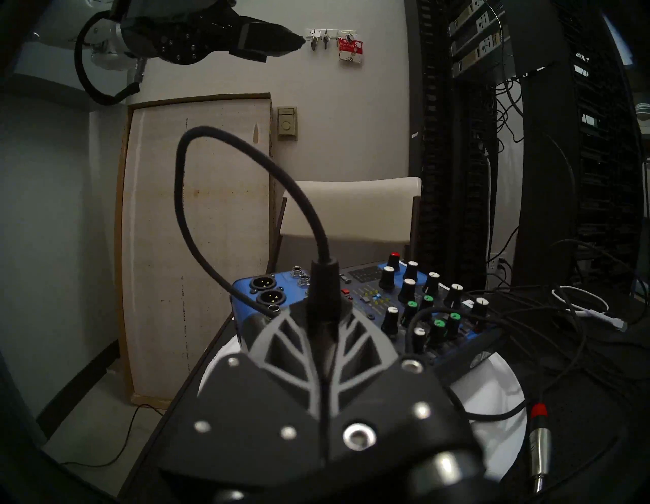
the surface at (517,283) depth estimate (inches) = 18.9
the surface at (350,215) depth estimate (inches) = 32.1
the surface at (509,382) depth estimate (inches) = 6.6
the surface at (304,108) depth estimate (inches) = 39.7
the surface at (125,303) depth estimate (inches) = 35.1
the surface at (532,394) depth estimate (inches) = 6.0
